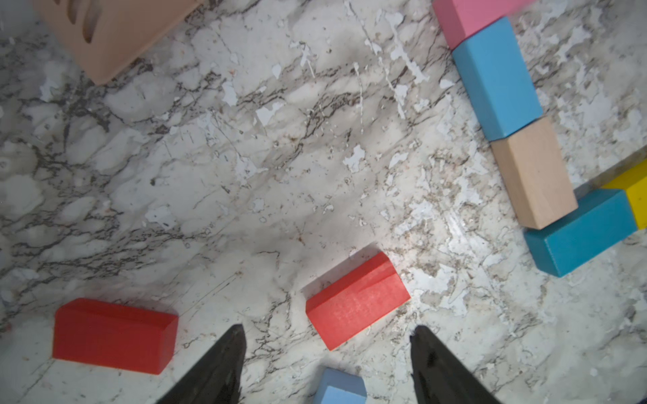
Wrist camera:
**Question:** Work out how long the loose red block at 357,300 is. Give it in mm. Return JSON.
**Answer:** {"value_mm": 60}

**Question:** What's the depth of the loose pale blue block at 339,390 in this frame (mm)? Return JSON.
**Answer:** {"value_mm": 145}

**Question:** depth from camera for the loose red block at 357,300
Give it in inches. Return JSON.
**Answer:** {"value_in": 5.5}

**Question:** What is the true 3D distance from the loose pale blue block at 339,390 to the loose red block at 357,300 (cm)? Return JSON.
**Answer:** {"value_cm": 5.7}

